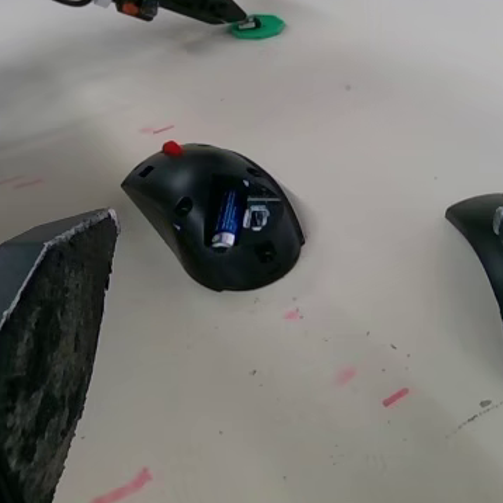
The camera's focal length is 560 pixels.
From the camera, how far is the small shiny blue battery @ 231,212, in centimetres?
25.6

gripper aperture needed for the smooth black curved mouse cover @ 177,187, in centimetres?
5.8

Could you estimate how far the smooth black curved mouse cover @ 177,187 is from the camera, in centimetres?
26.7

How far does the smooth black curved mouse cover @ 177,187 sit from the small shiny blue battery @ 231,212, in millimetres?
31

